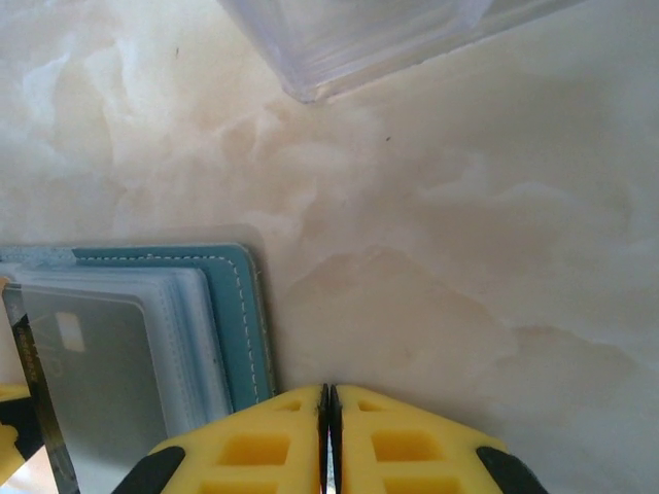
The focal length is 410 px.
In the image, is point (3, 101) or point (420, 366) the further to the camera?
point (3, 101)

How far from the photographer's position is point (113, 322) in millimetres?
97

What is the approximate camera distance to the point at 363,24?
70mm

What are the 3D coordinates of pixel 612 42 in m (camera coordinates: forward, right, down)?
(0.057, 0.040, -0.030)

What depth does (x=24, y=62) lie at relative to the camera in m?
0.106

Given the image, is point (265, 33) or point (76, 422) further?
point (76, 422)

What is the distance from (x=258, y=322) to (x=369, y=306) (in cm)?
2.6

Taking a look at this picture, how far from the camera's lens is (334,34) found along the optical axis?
0.072 metres

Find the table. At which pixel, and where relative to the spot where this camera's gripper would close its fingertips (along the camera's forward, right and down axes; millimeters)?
(462, 258), offset (-20, 24, -34)

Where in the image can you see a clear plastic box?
(359, 41)

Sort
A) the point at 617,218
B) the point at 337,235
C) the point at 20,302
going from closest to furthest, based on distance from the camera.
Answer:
1. the point at 617,218
2. the point at 337,235
3. the point at 20,302

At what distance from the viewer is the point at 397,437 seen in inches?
2.77

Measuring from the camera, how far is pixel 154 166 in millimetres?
97

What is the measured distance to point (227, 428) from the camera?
0.070m

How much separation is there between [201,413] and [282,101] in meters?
0.073

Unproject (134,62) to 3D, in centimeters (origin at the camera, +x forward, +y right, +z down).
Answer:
(9.2, -4.5, -4.3)

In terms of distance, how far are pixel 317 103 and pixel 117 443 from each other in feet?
0.340

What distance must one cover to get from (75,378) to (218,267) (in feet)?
0.192

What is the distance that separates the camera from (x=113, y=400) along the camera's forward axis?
0.106 m
